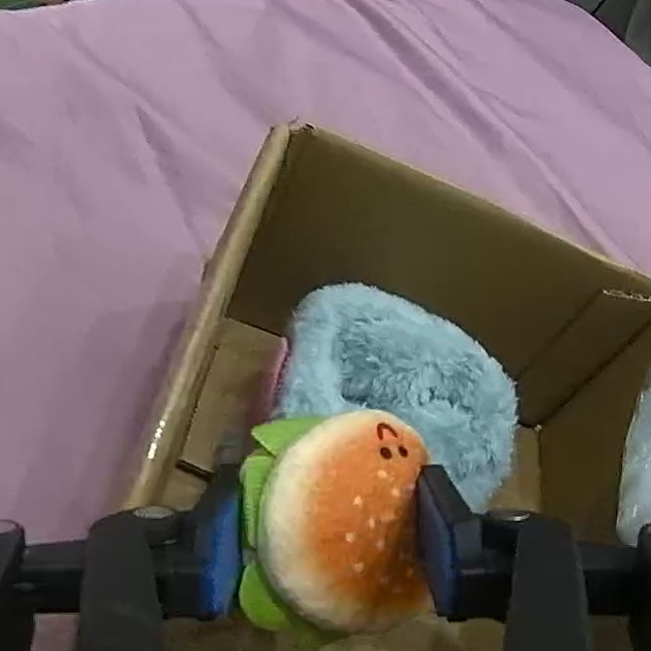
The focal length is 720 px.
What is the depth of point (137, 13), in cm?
35.2
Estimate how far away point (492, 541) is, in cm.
10.2
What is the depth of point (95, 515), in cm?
21.4
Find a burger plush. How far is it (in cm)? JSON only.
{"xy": [345, 523], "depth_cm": 12.6}
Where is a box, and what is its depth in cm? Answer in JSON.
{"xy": [394, 206], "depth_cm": 22.9}
